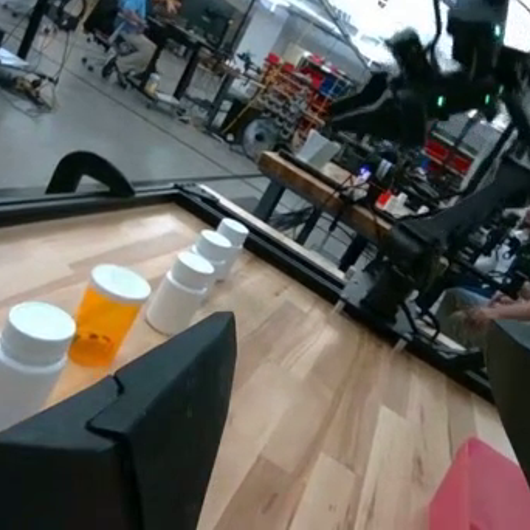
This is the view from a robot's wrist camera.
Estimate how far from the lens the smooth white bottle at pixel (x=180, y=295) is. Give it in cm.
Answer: 45.2
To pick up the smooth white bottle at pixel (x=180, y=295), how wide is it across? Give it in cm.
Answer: 3.9
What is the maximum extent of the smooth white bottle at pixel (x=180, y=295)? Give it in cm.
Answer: 7.7
